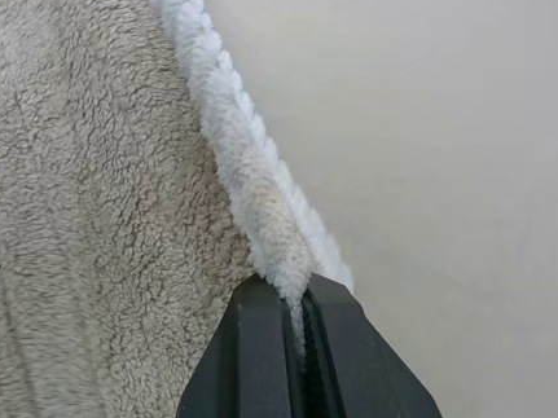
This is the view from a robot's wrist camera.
**Question:** Which is the far one, the spot at (x=154, y=333) or the spot at (x=36, y=43)?
**Answer:** spot at (x=36, y=43)

**Question:** Which is the far one, the spot at (x=56, y=53) or the spot at (x=80, y=374)?
**Answer:** spot at (x=56, y=53)

**Question:** Which is the far one, the spot at (x=166, y=122) or the spot at (x=232, y=180)?
**Answer:** spot at (x=166, y=122)

**Question:** How far are the spot at (x=154, y=333) and the spot at (x=144, y=381) from each other in centimetres? Digits only.
**Answer:** 1.0

**Question:** How much distance separates the camera from the spot at (x=144, y=381) in centimetres? Digits only.
**Answer:** 10.1

**Question:** Please estimate how far the spot at (x=232, y=180) lies from the spot at (x=36, y=43). I need it in centimetres. Digits only.
**Answer:** 7.7

